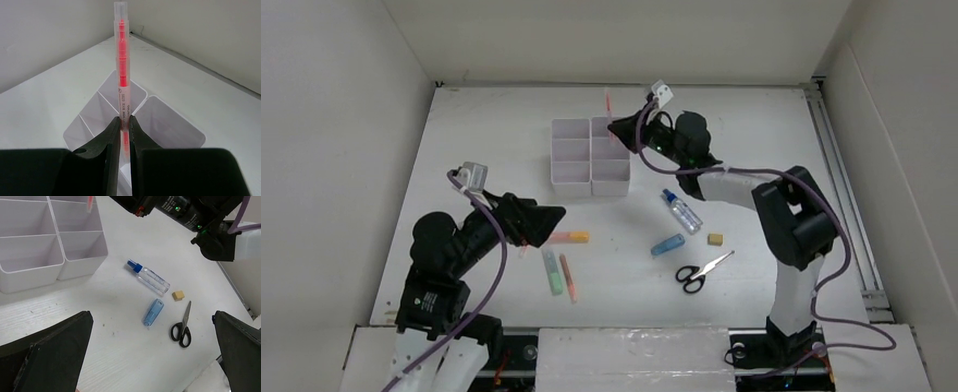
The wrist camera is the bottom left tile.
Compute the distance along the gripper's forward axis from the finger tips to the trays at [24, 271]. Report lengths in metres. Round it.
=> Estimated 0.14m.
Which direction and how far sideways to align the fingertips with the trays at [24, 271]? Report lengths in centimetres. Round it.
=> That's 20cm to the left.
